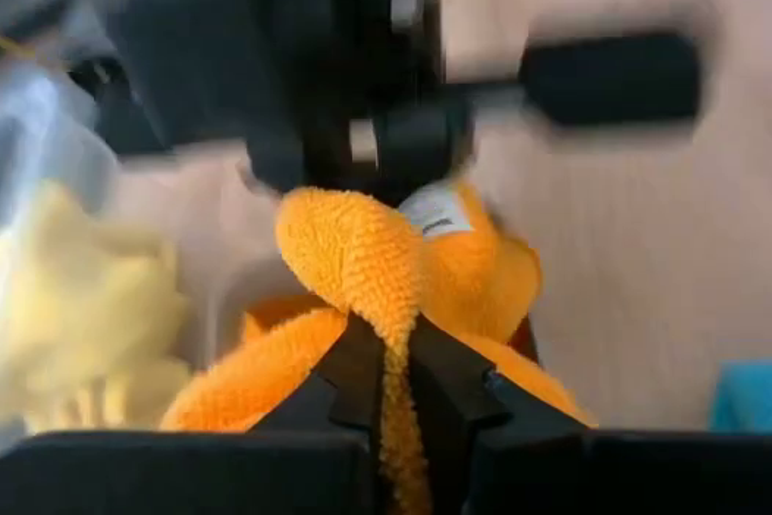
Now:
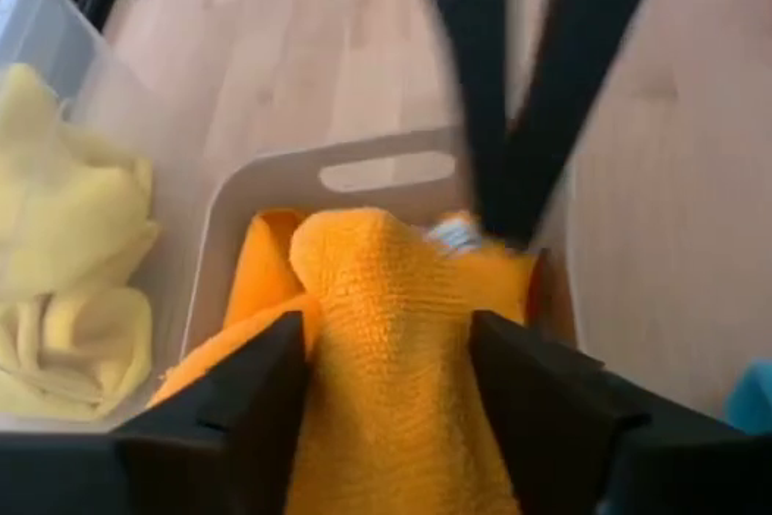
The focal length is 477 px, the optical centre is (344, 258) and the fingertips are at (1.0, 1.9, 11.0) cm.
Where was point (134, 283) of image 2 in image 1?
[173, 352]
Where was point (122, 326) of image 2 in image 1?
[168, 393]
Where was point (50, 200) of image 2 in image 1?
[92, 294]
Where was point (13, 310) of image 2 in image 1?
[74, 395]
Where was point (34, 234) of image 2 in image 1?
[80, 327]
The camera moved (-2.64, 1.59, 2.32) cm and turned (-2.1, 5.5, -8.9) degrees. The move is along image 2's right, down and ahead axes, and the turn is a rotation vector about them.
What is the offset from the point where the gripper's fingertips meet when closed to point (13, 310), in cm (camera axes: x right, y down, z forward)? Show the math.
In image 1: (74, 395)
Lens distortion: small
Without the rotation = (74, 395) rotated by (2.1, -5.5, 8.9) degrees = (-5, 335)
Shift in y = 335 - 310 = 25 px
Pixels from centre = 335 - 258 = 77 px
Depth = (focal length * move down - pixels from centre * move ahead) / shift = (477 * 1.59 - 77 * 2.32) / 25 = (758.43 - 178.64) / 25 = 579.79 / 25 = 23.2 cm
Right of the camera: about -16.3 cm
Down from the camera: about 2.6 cm
Offset = (right, down, depth) - fingertips = (-16.3, 2.6, 23.2) - (1.0, 1.9, 11.0) = (-17.3, 0.7, 12.2) cm
Would closing now pinch that exact spot? no
